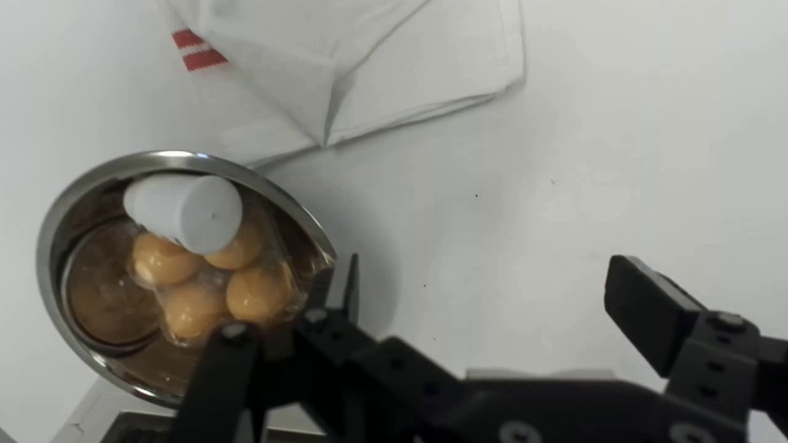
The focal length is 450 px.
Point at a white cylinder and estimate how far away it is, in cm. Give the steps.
Position in the image: (209, 211)
Edges: (168, 239), (198, 176)
Size in pixels = √((198 - 168)² + (239 - 176)²) = 70 px
Actual size ≈ 4.0 cm
Depth = focal length × actual size / size in pixels = 450 × 4.0 / 70 = 25.7 cm
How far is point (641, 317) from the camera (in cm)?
14.0
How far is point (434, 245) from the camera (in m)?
0.367
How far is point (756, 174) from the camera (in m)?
0.347
